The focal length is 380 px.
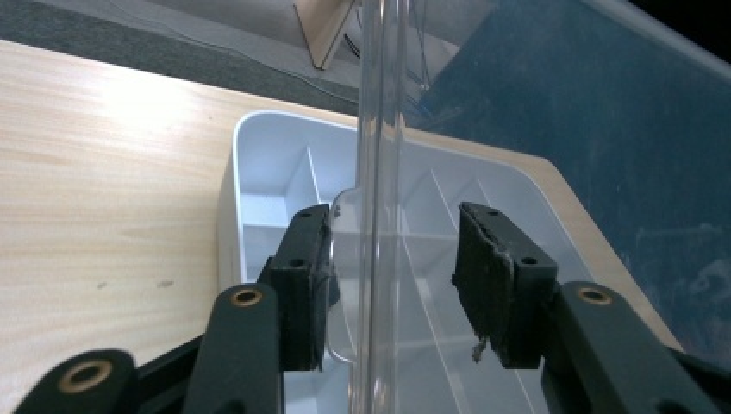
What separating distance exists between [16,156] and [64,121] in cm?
4.1

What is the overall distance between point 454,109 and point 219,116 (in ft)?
0.824

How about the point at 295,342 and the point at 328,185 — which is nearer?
the point at 295,342

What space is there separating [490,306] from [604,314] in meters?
0.024

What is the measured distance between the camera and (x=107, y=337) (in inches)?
8.04

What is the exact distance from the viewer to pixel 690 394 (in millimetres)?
46

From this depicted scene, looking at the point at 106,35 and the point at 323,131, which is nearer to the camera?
the point at 323,131

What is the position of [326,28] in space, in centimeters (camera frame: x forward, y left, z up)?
(165.4, 17.3, 79.3)

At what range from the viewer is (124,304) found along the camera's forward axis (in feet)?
0.713

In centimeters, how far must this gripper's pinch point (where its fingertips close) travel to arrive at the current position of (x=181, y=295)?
18.2

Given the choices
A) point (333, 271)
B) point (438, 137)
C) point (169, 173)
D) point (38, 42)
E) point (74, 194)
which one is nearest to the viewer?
point (333, 271)

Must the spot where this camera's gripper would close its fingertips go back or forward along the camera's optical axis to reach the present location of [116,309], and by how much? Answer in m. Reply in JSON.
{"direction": "forward", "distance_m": 0.100}

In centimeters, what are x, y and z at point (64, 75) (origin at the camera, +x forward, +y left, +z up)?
(28.5, 23.2, 10.2)

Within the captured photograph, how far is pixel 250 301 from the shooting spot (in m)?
0.068

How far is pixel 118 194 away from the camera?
0.253 m

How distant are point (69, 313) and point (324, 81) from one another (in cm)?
158.5

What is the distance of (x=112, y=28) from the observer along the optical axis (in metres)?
1.212

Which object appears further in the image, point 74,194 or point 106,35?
point 106,35

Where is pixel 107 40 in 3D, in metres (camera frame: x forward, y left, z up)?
(1.173, 0.816, 0.528)

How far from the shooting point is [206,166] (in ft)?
0.990

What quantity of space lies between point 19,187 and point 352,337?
25.2 centimetres

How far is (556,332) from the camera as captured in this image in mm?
68

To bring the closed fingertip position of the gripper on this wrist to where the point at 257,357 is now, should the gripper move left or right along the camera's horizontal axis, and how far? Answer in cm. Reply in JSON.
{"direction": "left", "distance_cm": 2.5}

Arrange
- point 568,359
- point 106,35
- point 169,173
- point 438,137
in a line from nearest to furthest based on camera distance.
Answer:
1. point 568,359
2. point 438,137
3. point 169,173
4. point 106,35

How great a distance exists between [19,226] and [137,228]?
0.190 feet

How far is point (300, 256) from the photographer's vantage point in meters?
0.076

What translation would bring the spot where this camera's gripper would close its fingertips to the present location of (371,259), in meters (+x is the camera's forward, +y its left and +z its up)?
(-0.020, 0.008, -0.006)
